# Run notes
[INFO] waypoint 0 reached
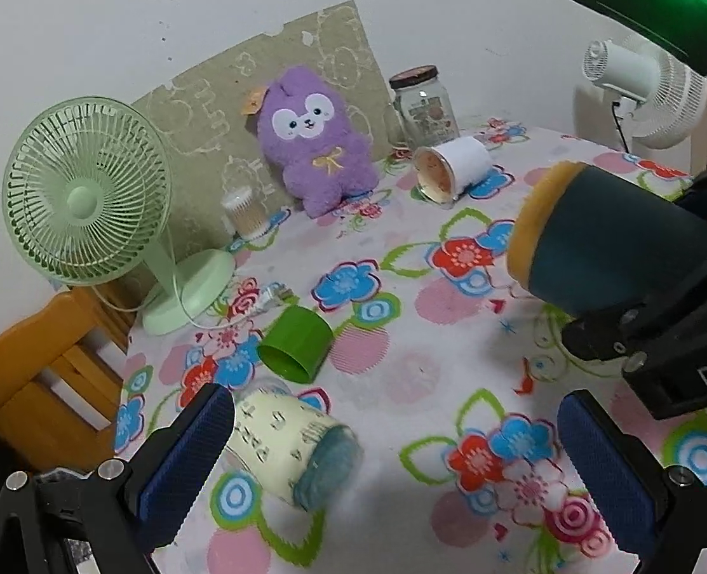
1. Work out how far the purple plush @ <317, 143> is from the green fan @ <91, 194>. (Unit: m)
Looks like 0.305 meters.
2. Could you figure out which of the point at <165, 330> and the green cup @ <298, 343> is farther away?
That's the point at <165, 330>.
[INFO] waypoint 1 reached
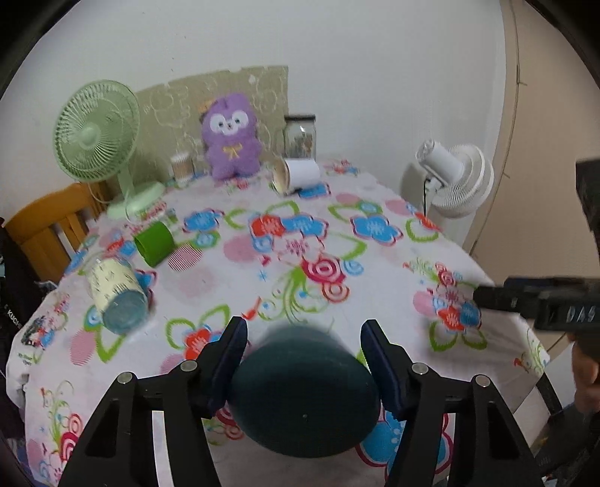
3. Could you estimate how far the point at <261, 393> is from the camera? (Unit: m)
Around 0.074 meters.
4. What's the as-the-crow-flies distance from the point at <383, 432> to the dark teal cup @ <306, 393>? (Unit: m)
Roughly 0.124 meters in a straight line.
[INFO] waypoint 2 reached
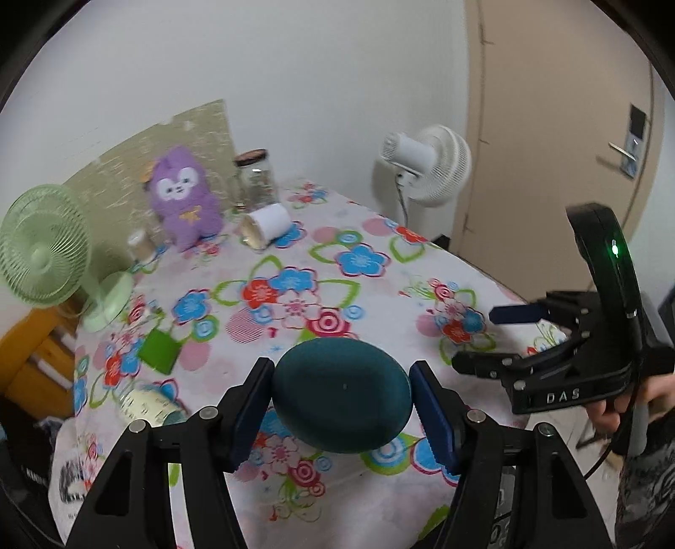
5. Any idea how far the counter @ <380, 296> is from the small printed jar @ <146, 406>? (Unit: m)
Roughly 0.321 meters.
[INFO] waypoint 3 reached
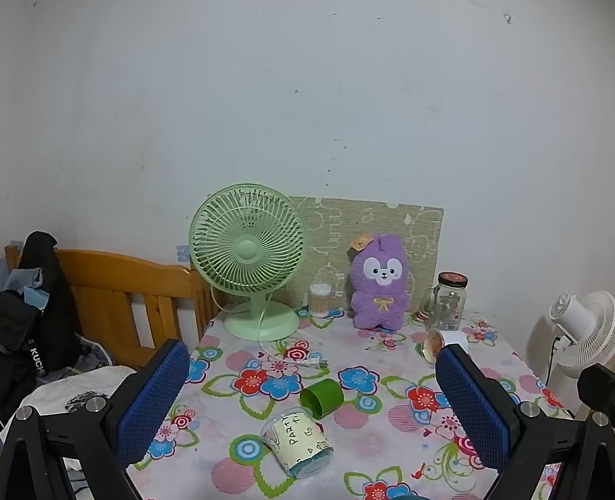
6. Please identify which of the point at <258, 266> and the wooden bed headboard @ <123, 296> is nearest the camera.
The point at <258, 266> is nearer.
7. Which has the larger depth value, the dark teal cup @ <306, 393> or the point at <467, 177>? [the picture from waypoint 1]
Farther: the point at <467, 177>
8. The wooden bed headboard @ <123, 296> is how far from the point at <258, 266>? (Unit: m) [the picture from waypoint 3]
That's roughly 0.511 meters.
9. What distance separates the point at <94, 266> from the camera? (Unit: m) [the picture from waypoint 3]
Approximately 0.711 meters.
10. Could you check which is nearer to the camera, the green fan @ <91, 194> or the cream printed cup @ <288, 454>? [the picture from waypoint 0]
The cream printed cup sits closer.
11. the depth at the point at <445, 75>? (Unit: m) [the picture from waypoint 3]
Depth: 0.609 meters.
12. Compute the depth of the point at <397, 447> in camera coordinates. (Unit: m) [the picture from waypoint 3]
Around 0.333 meters.
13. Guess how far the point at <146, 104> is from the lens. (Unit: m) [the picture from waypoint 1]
Close to 0.386 meters.
